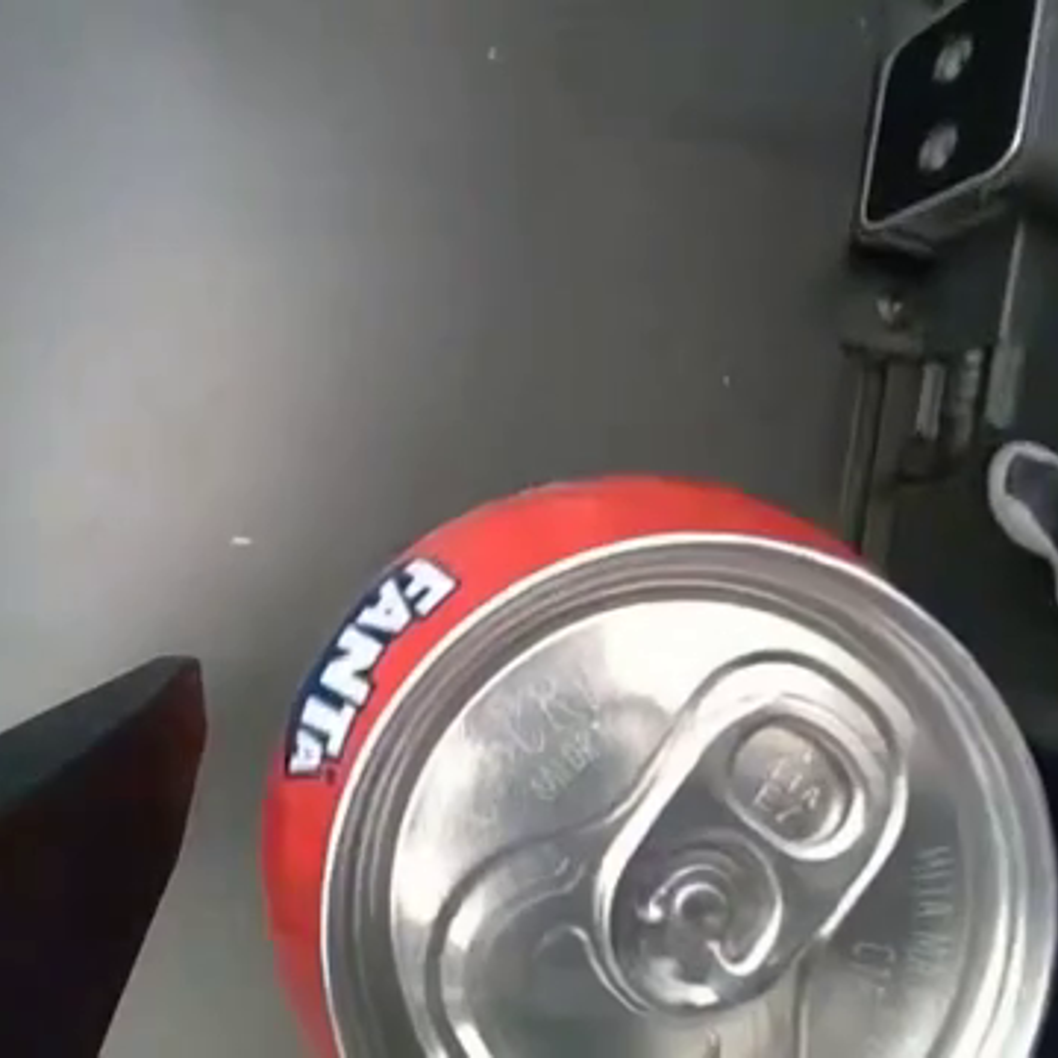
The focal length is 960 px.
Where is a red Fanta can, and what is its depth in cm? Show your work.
Position in the image: (665, 794)
Edges: (274, 768), (1033, 768)
Apparent span = 1033 - 274 = 759 px
Actual span ≈ 5.6 cm
Distance from the camera = focal length * actual span / apparent span = 960 * 5.6 / 759 = 7.1 cm
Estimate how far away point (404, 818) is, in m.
0.07
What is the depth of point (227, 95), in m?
0.19
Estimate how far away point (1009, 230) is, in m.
0.17
